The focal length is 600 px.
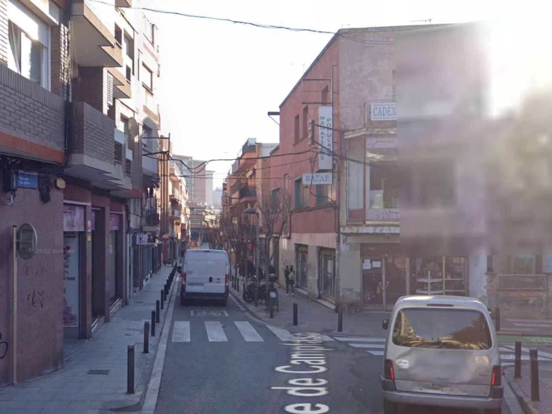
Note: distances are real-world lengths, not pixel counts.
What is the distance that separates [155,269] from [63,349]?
39721 mm

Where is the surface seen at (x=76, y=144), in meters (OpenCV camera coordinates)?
(-3.96, -1.25, 11.99)

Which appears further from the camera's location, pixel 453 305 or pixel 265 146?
pixel 265 146

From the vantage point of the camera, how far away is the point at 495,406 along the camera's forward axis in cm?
829

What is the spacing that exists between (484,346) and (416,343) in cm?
91

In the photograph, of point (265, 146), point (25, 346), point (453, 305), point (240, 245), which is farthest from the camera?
point (265, 146)

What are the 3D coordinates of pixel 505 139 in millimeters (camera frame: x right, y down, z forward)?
(712, -211, 1876)

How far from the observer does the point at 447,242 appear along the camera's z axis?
2090 mm

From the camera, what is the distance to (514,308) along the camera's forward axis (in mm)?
22351

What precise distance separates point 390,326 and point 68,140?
7155 mm

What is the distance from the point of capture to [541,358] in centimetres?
1478

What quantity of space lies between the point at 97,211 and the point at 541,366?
13.4 m

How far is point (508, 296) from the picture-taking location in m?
22.4

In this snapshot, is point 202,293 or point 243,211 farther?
point 243,211

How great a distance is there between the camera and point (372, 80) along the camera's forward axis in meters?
23.7

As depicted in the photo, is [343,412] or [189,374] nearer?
[343,412]

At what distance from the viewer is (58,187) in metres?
12.1

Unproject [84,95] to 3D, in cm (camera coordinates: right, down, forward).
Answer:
(-525, -304, 1652)

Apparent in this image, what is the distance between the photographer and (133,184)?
23.9 metres

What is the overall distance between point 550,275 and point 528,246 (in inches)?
884

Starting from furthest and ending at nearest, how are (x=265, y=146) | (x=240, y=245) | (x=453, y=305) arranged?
1. (x=265, y=146)
2. (x=240, y=245)
3. (x=453, y=305)

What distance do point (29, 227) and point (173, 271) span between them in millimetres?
27324

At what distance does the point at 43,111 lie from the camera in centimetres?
1068
